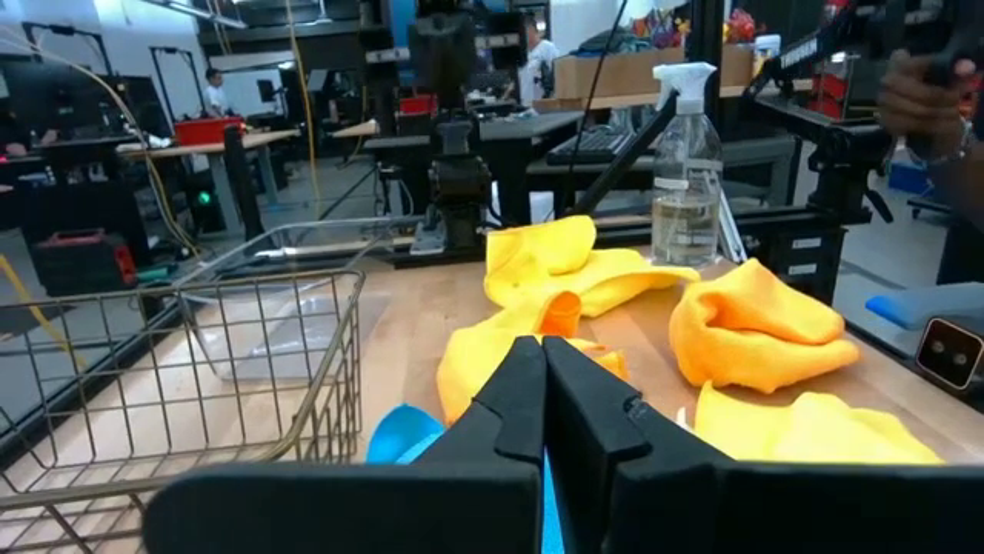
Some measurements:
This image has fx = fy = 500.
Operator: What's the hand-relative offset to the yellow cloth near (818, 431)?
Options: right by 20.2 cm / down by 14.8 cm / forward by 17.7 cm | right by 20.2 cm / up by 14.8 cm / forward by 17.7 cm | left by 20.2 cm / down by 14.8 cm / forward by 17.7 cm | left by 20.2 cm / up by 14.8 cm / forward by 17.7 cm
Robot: right by 20.2 cm / down by 14.8 cm / forward by 17.7 cm
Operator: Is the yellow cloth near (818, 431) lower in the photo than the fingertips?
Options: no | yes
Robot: yes
